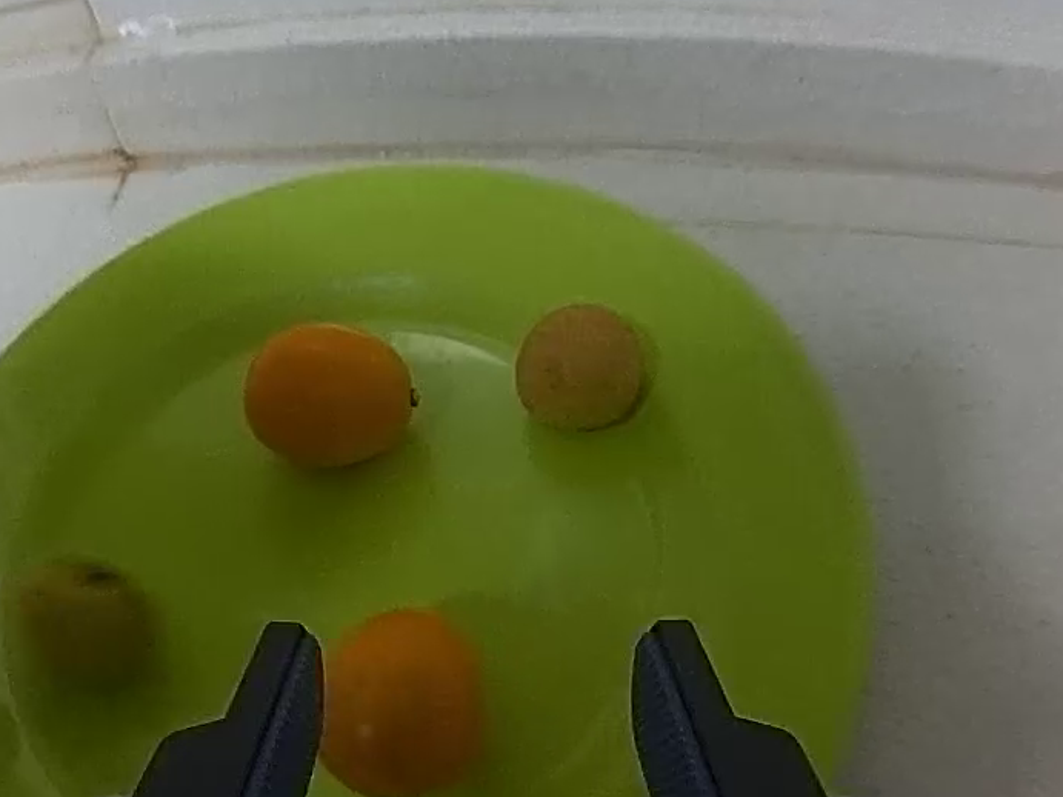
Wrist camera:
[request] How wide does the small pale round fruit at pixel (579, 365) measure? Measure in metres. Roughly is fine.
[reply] about 0.03 m
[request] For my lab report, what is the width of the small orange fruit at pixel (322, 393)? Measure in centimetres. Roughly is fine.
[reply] about 4 cm
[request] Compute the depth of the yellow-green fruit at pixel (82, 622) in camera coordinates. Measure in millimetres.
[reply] about 178 mm
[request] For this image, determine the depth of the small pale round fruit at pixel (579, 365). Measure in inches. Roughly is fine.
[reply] about 8 in
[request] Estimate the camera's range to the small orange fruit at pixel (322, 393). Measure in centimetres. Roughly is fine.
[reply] about 20 cm
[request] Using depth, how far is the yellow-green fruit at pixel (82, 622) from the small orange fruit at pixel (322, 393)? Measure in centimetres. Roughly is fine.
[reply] about 7 cm
